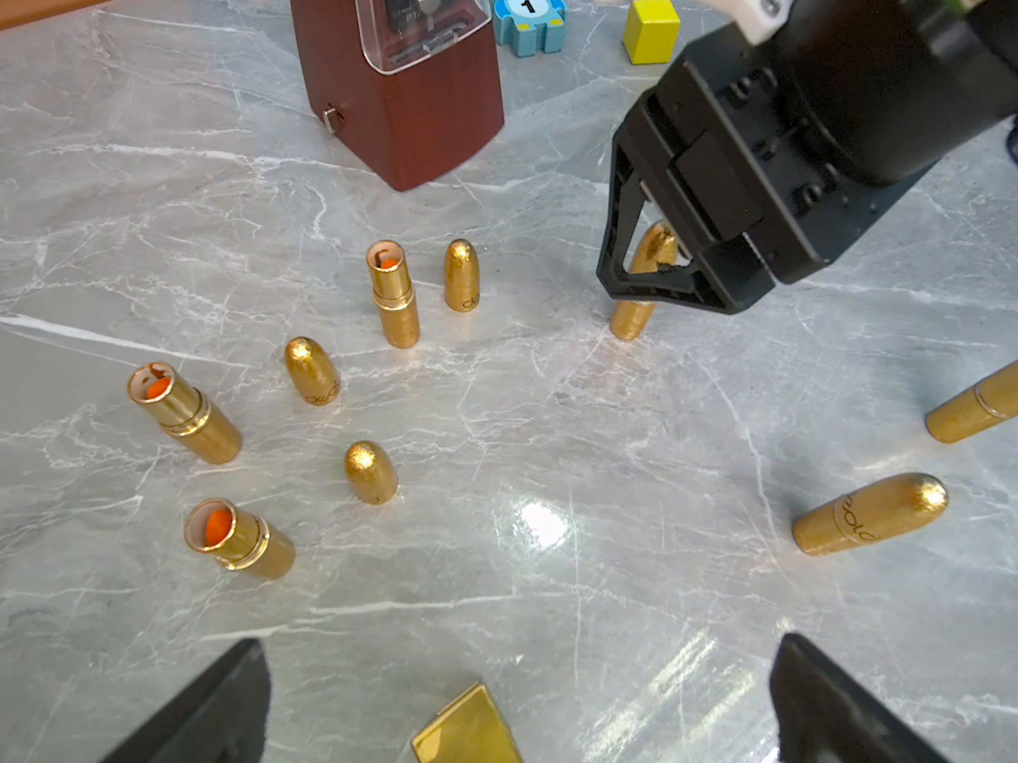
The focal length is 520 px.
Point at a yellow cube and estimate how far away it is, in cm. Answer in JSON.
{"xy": [650, 32], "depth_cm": 37.2}
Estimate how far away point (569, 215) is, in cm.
31.8
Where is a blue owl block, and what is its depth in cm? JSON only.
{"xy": [527, 7], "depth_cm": 38.4}
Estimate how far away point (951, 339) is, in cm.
29.7
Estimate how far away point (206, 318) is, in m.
0.268
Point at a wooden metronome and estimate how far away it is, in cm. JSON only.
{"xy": [389, 1], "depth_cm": 25.1}
